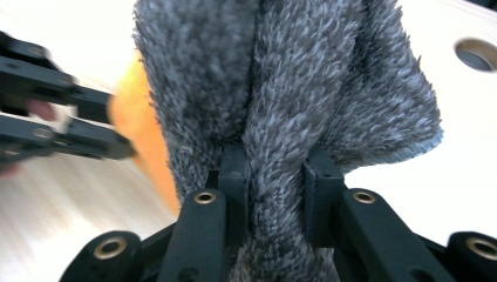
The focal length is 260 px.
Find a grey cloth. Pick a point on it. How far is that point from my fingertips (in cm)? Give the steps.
Where the fingertips would meet: at (268, 155), depth ≈ 11.2 cm
Grey cloth: at (281, 75), depth ≈ 7.7 cm
Forward = object depth - fingertip depth = 7.7 - 11.2 = -3.5 cm
Right of the fingertips ≈ 0.1 cm
Down from the fingertips ≈ -2.6 cm
Distance = sqrt(forward^2 + right^2 + down^2) = sqrt((-3.5)^2 + 0.1^2 + (-2.6)^2) = 4.4 cm
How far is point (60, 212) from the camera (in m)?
0.196
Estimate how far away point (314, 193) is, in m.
0.075
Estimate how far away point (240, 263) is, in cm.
8.5
